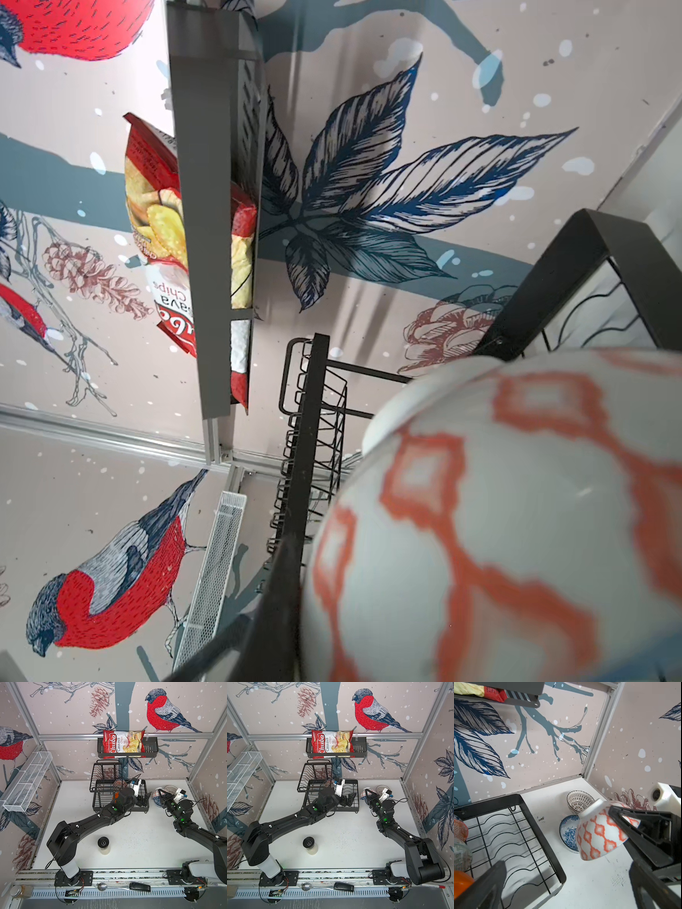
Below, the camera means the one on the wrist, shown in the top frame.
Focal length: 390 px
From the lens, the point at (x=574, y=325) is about 367 mm away.
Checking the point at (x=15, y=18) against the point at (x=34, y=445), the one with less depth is the point at (x=15, y=18).
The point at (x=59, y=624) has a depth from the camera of 678 mm.
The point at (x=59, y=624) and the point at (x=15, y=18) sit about 866 mm from each other.
